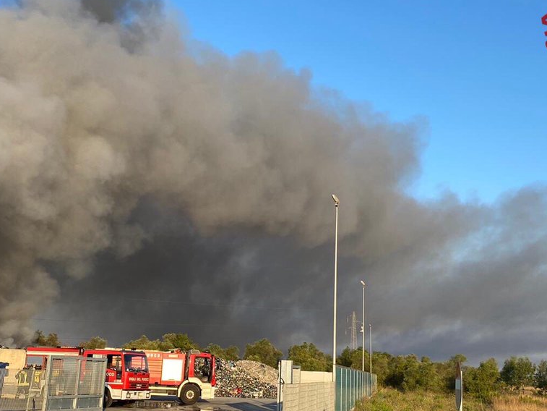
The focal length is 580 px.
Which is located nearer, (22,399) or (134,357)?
(22,399)

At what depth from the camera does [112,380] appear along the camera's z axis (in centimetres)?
2624

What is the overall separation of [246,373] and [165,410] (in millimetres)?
26024

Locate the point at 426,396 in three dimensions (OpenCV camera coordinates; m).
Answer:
(11.21, 14.07, 41.88)

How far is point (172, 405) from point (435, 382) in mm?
38774

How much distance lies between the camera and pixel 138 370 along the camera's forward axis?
88.0ft

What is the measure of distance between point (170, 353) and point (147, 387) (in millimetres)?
2295

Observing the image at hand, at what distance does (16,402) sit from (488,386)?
47.3m

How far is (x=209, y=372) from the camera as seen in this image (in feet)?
97.5

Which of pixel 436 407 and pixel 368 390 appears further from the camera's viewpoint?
pixel 368 390

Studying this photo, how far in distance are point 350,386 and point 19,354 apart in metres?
23.9

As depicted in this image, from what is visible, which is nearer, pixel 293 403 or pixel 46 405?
pixel 293 403

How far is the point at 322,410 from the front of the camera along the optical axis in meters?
16.6

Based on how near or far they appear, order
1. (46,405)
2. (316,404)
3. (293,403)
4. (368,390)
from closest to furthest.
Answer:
(293,403) → (316,404) → (46,405) → (368,390)

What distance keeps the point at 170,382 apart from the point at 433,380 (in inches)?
1528

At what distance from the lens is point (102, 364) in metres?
21.9

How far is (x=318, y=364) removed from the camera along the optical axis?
67.3 m

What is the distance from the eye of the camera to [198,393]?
94.5ft

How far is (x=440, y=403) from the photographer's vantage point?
3348 cm

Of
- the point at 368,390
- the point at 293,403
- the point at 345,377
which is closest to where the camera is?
the point at 293,403

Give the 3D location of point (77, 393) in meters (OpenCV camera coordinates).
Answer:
(-6.93, 6.70, 20.32)

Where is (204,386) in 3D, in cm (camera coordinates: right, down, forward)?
(-351, 932, 2936)

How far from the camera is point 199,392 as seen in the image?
2886cm
